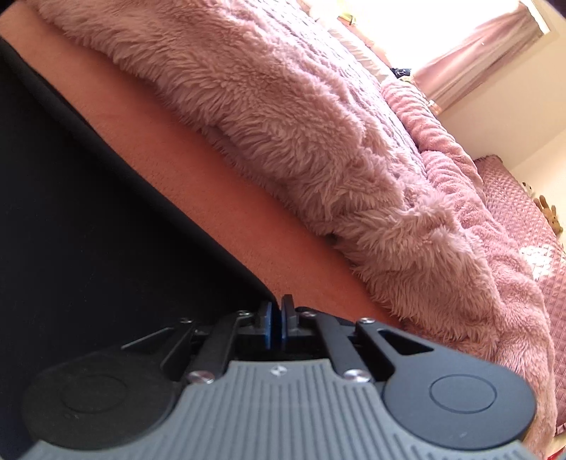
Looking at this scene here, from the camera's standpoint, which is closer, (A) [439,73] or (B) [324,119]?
(B) [324,119]

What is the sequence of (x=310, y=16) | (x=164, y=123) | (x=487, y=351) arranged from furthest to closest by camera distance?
(x=310, y=16) → (x=487, y=351) → (x=164, y=123)

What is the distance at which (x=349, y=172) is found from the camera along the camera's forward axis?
0.196 m

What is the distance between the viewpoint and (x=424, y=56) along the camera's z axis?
1.465m

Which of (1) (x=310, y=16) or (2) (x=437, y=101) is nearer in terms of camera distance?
(1) (x=310, y=16)

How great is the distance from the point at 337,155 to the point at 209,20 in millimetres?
146

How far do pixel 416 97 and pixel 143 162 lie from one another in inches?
56.28

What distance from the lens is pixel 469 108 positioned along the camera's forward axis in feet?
4.689

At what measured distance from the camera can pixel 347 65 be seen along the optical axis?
915mm

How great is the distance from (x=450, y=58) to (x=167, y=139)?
2.074 meters

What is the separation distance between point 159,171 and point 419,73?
206.1 cm

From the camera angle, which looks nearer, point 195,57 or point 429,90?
point 195,57

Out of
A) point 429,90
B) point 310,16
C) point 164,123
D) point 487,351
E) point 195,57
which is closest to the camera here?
point 195,57

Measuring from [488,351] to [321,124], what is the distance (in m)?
0.291

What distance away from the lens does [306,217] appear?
0.216m

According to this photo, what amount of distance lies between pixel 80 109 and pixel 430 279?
1.062 feet

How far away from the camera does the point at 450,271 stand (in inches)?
8.26

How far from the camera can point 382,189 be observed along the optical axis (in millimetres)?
203

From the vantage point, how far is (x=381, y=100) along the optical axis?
1.017 metres

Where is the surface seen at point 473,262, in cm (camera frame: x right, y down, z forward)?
(19.8, 2.6, 21.9)

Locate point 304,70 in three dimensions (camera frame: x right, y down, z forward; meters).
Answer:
(0.019, -0.138, 0.187)

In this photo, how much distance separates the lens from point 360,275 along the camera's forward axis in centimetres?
23.6

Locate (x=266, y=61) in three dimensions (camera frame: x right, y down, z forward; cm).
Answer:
(-1.1, -12.7, 16.0)
